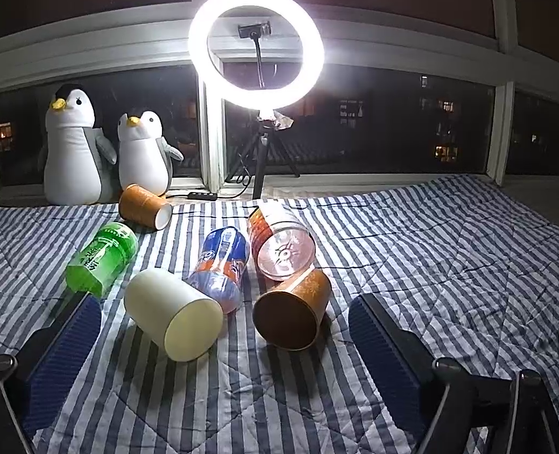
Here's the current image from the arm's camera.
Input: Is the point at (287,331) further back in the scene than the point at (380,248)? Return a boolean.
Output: false
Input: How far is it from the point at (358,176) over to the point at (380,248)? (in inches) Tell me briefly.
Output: About 15.4 inches, straight-line.
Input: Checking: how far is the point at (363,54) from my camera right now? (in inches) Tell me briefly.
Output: It's about 27.7 inches away.
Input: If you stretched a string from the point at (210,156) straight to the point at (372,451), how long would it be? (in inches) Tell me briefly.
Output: Approximately 27.2 inches.
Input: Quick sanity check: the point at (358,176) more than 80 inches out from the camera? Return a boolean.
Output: false
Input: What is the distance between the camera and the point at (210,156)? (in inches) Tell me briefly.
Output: Its depth is about 30.1 inches.
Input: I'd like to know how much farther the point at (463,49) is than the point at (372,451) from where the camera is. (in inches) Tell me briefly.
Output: About 19.2 inches.
